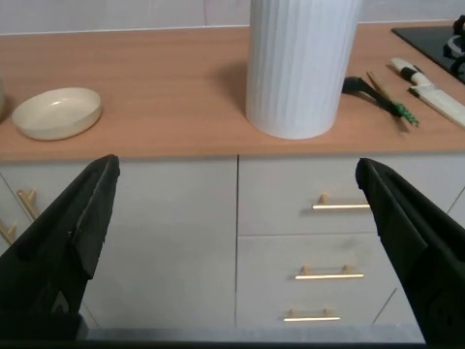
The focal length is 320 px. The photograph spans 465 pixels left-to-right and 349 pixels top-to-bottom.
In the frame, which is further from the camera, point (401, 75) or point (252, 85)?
point (401, 75)

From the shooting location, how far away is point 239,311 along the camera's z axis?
2.886 ft

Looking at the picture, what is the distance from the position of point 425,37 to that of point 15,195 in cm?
93.9

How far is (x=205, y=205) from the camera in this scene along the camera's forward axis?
0.552m

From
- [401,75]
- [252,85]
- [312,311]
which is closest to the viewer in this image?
[252,85]

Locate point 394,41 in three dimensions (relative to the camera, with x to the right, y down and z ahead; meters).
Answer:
(0.382, -0.315, 0.763)

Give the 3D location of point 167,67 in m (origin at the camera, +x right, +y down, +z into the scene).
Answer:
(-0.130, -0.214, 0.625)

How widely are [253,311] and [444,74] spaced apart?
0.719m

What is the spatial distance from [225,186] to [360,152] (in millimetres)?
212

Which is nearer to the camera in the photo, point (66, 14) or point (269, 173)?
point (269, 173)

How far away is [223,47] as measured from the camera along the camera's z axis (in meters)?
0.715

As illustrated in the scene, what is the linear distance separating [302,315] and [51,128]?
0.796 m

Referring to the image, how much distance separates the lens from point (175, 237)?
2.021 feet

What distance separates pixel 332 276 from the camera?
0.714 m

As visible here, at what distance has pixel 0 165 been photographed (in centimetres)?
46.9

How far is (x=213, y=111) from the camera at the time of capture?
1.658 ft

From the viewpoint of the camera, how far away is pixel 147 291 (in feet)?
2.552
